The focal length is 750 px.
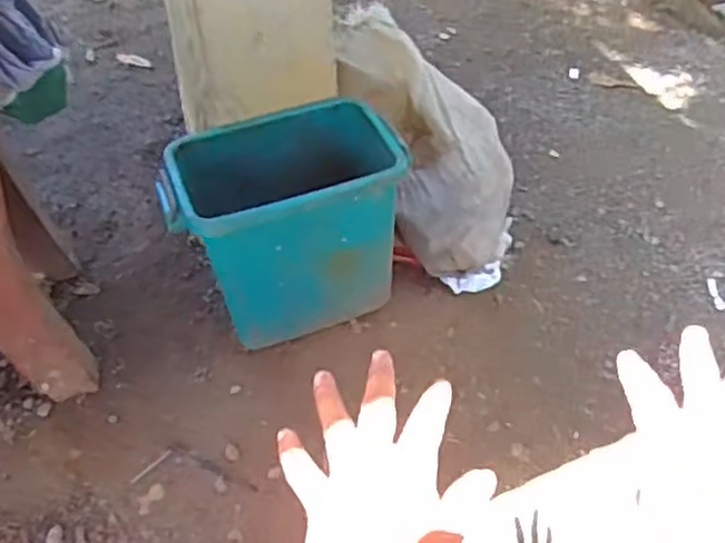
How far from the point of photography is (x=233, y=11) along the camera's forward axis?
1.39 meters

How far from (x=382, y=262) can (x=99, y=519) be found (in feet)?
2.40

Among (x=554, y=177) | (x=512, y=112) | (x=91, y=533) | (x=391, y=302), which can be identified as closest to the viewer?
(x=91, y=533)

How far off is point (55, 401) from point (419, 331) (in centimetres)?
76.9

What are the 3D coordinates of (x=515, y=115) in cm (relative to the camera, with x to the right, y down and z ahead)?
(48.8, -50.1, 236.9)

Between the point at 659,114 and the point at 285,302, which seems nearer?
the point at 285,302

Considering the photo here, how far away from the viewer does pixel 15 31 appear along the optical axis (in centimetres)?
114.3

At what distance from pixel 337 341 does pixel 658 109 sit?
1444 millimetres

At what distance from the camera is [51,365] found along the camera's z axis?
1512 millimetres

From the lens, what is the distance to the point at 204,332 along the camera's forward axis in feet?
5.62

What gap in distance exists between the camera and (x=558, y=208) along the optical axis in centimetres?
206.1

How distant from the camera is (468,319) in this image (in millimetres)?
1718

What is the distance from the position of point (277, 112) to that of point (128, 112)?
1.11 m

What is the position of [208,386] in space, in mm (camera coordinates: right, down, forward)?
(-334, 251, 1657)

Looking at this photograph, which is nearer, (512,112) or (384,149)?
(384,149)

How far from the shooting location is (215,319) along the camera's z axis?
172.3cm

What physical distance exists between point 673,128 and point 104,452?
6.165 feet

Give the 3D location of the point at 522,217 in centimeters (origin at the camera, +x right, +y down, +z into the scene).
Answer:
(43.8, -14.8, 202.1)

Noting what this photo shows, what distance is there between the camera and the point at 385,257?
1604mm

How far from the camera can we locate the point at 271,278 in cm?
150.3

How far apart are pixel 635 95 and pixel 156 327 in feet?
5.74

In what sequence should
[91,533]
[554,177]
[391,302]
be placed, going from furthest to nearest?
1. [554,177]
2. [391,302]
3. [91,533]

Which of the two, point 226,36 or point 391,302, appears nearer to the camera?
point 226,36
